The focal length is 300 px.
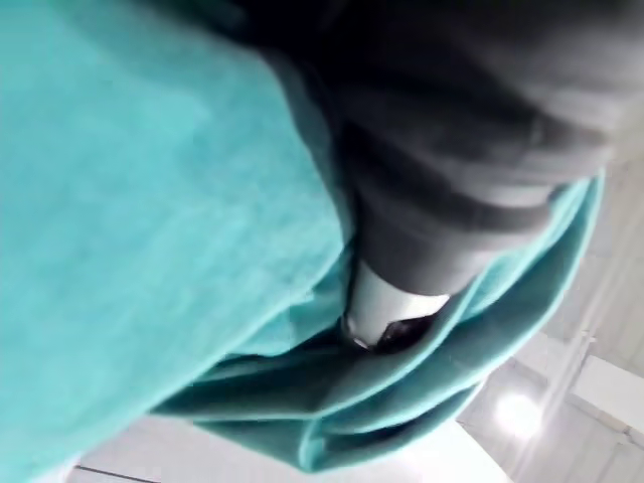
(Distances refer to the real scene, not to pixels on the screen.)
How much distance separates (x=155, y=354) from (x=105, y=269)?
2.1 cm

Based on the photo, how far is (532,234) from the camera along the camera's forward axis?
6.3cm

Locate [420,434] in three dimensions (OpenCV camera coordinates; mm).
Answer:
(29, 59, 99)

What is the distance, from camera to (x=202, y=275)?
0.203ft

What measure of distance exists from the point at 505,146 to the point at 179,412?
0.105 meters

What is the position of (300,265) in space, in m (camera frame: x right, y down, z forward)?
(-0.007, 0.003, 0.070)

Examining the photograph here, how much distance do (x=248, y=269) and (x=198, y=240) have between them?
0.012m

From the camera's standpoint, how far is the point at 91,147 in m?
0.047

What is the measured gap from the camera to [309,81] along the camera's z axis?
6.1 cm

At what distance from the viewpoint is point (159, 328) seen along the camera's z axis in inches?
2.38

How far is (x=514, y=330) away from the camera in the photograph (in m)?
0.085

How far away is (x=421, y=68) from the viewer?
0.176ft

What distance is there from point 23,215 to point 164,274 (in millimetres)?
21

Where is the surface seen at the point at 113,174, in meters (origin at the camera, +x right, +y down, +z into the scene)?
(-0.035, -0.012, 0.050)

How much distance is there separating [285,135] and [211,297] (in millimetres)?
37

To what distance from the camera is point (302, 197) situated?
6.5 cm

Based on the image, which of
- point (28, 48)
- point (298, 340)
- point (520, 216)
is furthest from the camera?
point (298, 340)

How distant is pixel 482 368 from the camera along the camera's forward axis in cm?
8.6

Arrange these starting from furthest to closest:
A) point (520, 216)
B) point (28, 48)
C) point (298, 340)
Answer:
point (298, 340) → point (520, 216) → point (28, 48)

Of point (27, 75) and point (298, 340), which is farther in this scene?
point (298, 340)

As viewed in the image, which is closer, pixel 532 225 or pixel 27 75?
pixel 27 75

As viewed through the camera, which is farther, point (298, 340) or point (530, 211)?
point (298, 340)

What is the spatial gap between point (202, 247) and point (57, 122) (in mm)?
28
